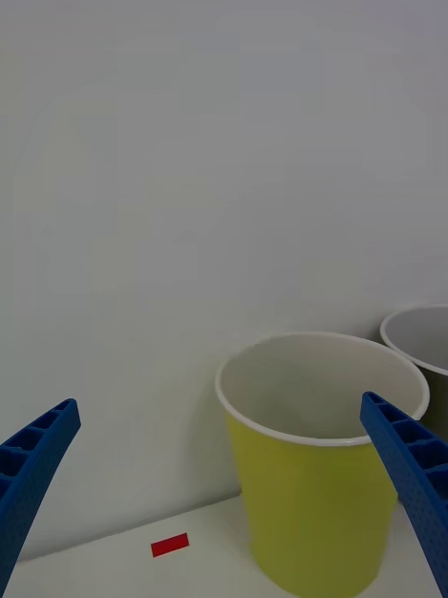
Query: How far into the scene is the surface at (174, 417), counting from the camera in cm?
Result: 47.0 cm.
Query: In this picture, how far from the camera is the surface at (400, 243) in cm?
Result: 49.6 cm.
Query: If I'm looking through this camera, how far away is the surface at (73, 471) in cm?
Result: 45.3 cm.
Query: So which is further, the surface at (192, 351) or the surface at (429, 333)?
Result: The surface at (429, 333).
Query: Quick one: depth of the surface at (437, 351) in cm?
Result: 54.0 cm.
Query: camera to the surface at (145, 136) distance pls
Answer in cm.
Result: 37.2 cm.
